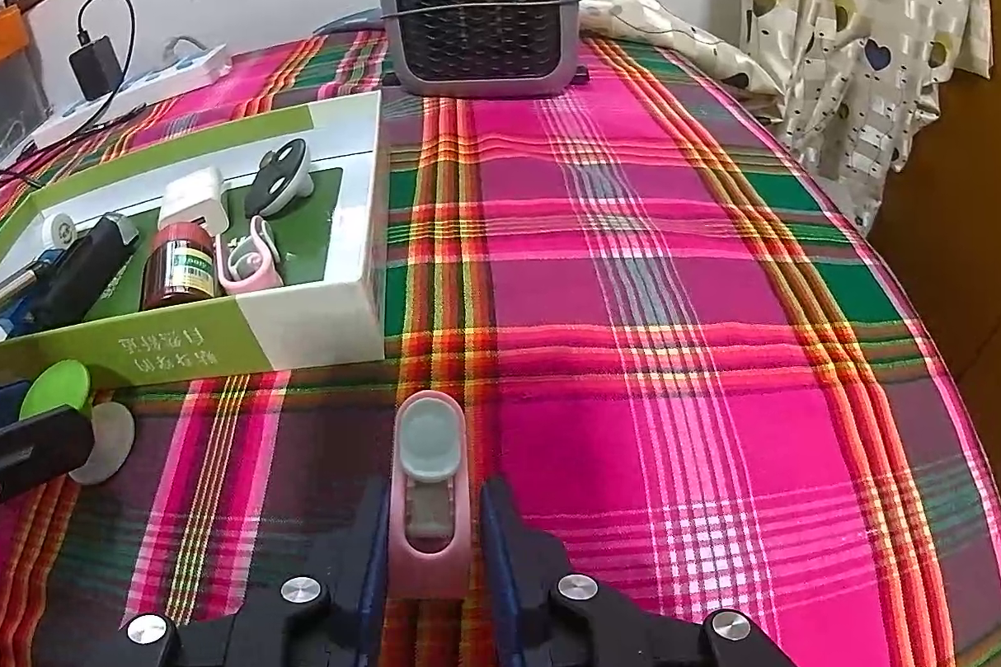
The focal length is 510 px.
1. what sideways direction should the green box near (326, 312) move in to be centred in the image horizontally?
right
2. the spot where the green box near (326, 312) is: what camera-relative move (left/right, up/down, forward/back) gets the pink clip near (427, 486) there? Report lengths in mm.
29 mm to the left, then 42 mm up, then 32 mm forward
3. From what you can see, is the pink clip too wide to fit between fingers opened to 30 mm? Yes or no?
no
